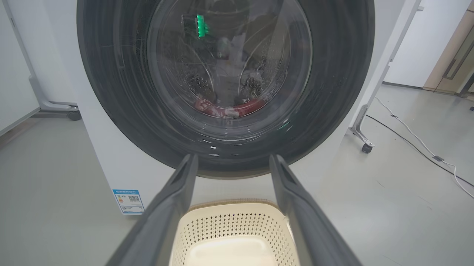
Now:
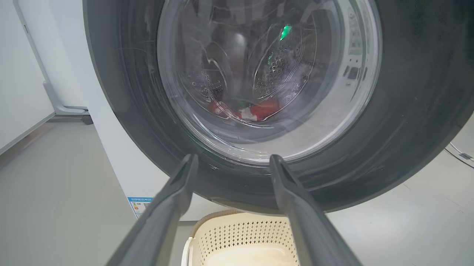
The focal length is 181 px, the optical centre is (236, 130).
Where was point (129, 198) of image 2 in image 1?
[114, 191]
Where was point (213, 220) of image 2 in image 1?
[196, 211]
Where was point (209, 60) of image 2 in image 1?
[196, 61]
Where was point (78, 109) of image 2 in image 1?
[64, 105]
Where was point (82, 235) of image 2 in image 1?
[65, 228]
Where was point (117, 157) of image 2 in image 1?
[104, 149]
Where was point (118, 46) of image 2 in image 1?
[111, 43]
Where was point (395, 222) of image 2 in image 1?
[368, 218]
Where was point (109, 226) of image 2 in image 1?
[93, 220]
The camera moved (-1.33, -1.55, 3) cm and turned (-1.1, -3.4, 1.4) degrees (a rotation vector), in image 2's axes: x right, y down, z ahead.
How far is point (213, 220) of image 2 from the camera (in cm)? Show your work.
Match in image 1: (196, 211)
Lens distortion: small
Corrected for the turn = (196, 211) rotated by (1.1, 3.4, -1.4) degrees = (209, 207)
Parallax in y = 207 - 220 = -13 px
Pixels from centre = 207 - 130 = 77 px
Depth = (focal length * move down - pixels from centre * move ahead) / parallax = (181 * (-1.55) - 77 * 3) / (-13) = (-280.55 - 231) / (-13) = -511.55 / (-13) = 39.4 cm
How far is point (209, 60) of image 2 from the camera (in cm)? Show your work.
Match in image 1: (196, 61)
Lens distortion: small
Corrected for the turn = (196, 61) rotated by (1.1, 3.4, -1.4) degrees = (205, 59)
Parallax in x = 205 - 209 = -4 px, too small to triangulate
Depth by eye ~ 33.3 cm
